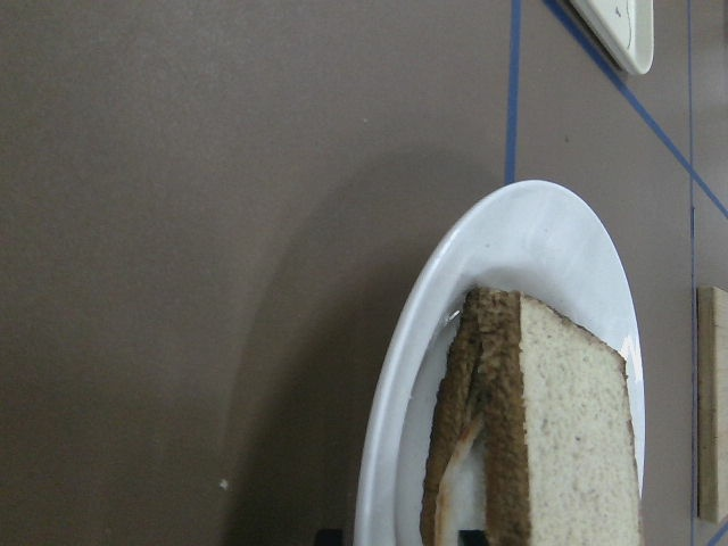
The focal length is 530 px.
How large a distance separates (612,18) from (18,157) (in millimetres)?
396

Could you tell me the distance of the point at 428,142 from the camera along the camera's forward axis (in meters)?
0.212

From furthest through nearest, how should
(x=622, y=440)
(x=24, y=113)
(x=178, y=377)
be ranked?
(x=622, y=440) > (x=178, y=377) > (x=24, y=113)

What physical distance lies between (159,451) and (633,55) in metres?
0.417

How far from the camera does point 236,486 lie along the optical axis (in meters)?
0.142

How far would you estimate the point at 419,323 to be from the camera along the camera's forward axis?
149 millimetres

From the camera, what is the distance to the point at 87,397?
11.6 cm

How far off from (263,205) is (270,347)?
0.041 metres

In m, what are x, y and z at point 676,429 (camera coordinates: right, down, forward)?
(0.286, 0.141, 0.484)

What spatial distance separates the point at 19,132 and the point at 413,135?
134mm

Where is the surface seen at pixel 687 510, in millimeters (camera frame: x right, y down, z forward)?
(313, 227, 509)

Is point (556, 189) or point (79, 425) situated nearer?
point (79, 425)

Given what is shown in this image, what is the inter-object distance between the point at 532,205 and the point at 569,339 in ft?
0.172

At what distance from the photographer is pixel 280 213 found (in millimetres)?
156

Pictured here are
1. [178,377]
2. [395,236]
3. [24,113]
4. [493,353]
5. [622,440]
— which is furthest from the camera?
[622,440]

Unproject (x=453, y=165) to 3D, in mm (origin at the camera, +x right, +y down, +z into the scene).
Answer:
(38, -47, 224)

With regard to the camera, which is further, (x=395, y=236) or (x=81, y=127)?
(x=395, y=236)

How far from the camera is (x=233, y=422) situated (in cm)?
14.2

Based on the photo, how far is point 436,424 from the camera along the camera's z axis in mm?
185

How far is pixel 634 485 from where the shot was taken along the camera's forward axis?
8.69 inches

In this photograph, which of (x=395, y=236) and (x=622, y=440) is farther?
(x=622, y=440)

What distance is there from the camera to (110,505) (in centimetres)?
11.9

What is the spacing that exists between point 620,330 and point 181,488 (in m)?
0.230
